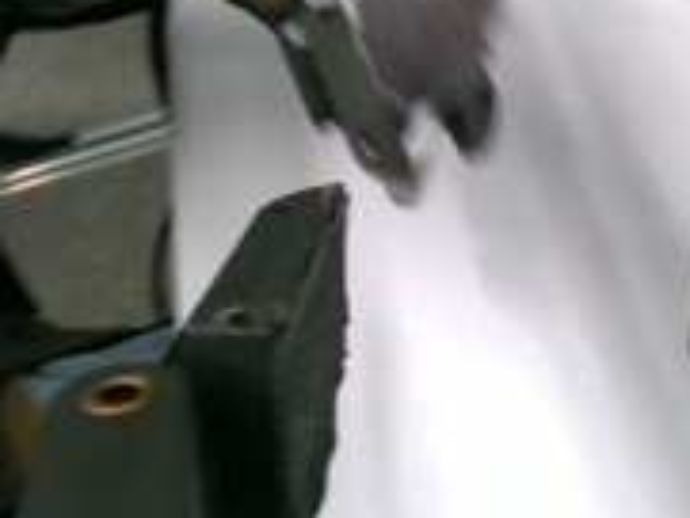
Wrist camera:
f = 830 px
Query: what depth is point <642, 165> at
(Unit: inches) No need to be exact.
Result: 11 in.
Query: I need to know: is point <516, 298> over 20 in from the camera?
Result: No.
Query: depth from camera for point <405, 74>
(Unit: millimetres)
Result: 171 mm.
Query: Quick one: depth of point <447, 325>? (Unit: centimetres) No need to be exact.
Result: 28 cm.
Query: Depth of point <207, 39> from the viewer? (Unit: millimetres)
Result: 403 mm.
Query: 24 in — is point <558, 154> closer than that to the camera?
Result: Yes.
